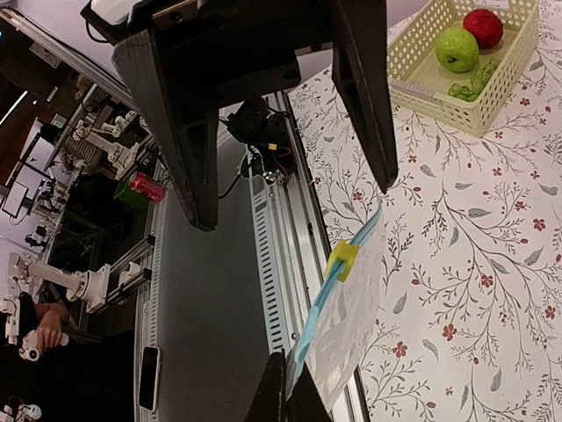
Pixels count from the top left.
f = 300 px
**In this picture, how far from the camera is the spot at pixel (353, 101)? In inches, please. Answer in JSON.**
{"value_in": 4.9}

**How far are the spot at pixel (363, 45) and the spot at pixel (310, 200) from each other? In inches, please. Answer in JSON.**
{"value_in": 17.0}

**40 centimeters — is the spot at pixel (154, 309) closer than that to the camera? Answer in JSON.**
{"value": false}

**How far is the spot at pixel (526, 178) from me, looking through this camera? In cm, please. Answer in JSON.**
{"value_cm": 29.5}

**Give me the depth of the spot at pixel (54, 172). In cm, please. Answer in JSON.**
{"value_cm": 288.8}

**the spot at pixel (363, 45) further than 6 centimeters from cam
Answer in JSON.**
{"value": true}

